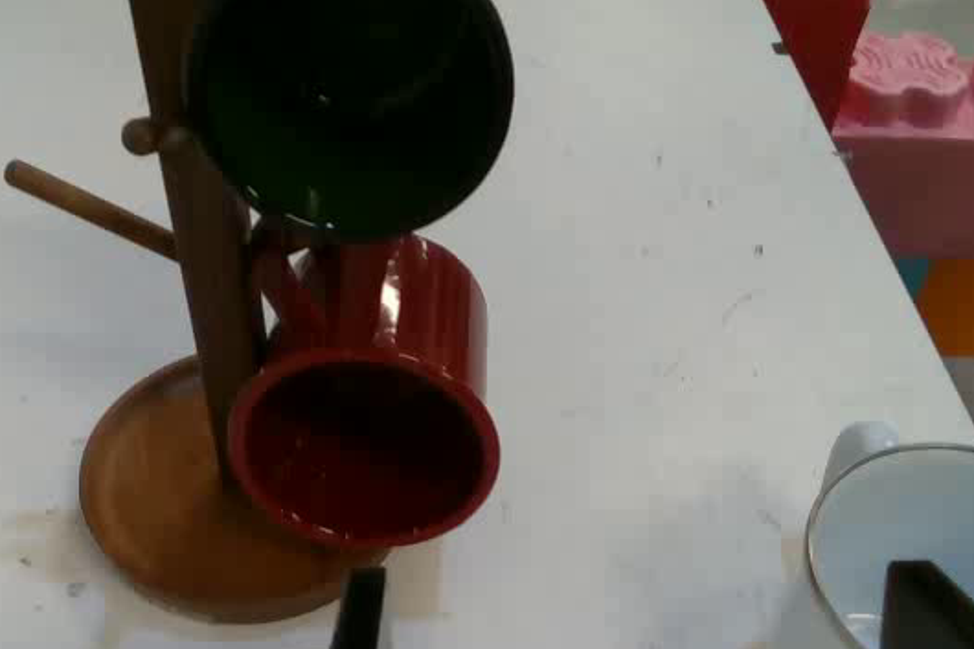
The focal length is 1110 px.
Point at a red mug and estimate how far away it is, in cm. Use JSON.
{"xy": [361, 429], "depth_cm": 48.3}
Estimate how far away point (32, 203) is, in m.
0.653
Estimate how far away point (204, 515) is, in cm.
48.0
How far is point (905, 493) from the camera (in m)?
0.400
